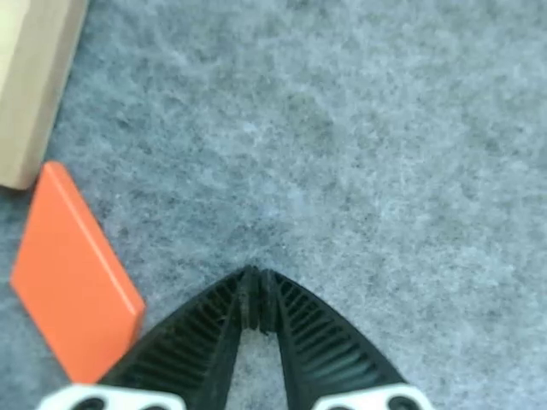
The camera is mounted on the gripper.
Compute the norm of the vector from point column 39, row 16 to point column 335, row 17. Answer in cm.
9.1
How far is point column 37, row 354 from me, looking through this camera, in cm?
13.1
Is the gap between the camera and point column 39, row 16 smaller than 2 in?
nope
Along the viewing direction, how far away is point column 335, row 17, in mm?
131
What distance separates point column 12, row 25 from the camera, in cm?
11.0
